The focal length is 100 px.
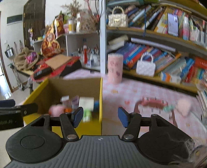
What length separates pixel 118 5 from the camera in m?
0.453

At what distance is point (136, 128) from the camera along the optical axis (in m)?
0.066

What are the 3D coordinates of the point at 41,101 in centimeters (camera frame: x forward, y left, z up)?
(32.2, 22.8, -6.0)

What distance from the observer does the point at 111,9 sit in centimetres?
50.5

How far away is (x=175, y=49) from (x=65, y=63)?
81.8 centimetres

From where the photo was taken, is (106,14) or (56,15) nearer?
(106,14)

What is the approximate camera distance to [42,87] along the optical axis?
329 millimetres

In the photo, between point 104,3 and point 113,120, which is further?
point 104,3

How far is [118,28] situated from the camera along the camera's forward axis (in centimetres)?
51.9

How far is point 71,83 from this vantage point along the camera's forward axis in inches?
15.15

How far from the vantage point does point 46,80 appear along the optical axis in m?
0.357

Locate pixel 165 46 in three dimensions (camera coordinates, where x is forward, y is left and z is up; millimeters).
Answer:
(475, -416, 249)

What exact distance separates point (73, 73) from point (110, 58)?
0.345m

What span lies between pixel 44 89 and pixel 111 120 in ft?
0.954

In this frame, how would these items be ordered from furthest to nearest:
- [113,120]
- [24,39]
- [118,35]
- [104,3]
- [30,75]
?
[24,39] → [30,75] → [118,35] → [104,3] → [113,120]

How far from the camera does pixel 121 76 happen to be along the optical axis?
56.1 centimetres

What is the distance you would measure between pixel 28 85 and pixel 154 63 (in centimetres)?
268.8

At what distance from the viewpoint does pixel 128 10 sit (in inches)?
18.14

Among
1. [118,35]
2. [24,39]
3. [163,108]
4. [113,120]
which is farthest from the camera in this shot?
[24,39]

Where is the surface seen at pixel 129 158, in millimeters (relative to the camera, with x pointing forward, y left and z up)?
(38, -15, -38)

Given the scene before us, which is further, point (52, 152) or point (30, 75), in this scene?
point (30, 75)

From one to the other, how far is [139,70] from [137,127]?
574mm

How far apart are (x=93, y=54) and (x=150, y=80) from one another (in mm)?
557
